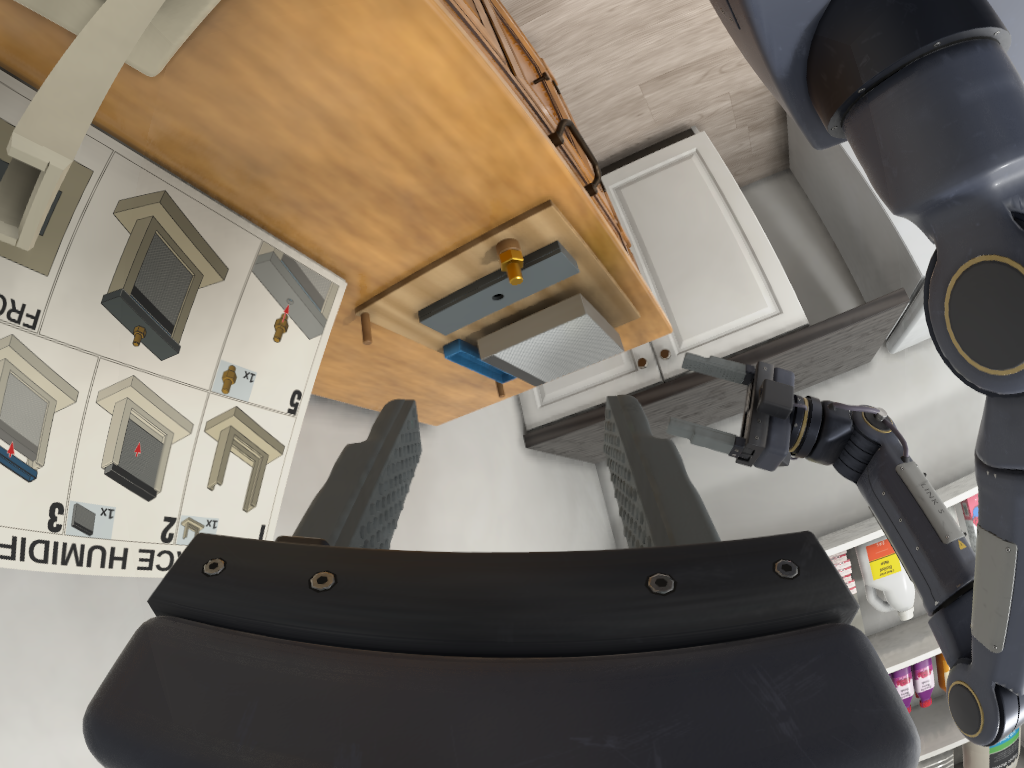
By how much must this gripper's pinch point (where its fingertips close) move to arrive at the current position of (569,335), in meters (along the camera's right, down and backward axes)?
(0.068, -0.070, -0.419)

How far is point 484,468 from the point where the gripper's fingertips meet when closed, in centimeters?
96.1

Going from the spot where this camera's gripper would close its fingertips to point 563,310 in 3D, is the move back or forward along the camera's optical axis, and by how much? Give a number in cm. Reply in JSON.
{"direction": "forward", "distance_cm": 39.2}

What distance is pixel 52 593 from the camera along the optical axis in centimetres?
29.7

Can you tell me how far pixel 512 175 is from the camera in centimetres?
38.9

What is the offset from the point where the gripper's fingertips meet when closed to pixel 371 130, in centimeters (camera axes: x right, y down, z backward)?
(-9.9, -19.1, -14.9)

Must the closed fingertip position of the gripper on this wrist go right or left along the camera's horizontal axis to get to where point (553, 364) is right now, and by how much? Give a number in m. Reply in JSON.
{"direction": "right", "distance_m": 0.055}

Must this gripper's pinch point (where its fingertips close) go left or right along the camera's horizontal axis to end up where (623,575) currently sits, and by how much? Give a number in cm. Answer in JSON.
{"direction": "right", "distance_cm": 1.7}

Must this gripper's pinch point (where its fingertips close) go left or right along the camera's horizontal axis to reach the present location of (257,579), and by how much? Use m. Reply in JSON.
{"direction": "left", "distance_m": 0.040}

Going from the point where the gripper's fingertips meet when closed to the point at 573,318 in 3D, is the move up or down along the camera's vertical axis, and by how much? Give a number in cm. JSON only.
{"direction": "up", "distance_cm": 8.5}

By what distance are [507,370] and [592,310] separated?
0.453 ft

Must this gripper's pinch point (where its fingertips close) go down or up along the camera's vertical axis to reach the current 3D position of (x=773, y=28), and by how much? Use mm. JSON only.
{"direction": "up", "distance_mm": 211}

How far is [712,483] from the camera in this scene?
158.9 centimetres

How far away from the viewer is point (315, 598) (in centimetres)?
6.5

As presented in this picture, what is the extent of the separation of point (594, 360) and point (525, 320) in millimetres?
143

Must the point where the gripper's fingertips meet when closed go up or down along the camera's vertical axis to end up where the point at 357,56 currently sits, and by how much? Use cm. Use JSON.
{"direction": "up", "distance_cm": 21.5}

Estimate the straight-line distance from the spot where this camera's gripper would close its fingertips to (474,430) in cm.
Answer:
97.3

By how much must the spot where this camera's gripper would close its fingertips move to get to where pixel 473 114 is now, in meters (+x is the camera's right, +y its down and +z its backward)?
(-0.027, -0.205, -0.157)

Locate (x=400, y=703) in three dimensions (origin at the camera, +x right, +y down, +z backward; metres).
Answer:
(-0.013, 0.037, -0.049)

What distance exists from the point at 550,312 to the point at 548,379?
0.524 ft
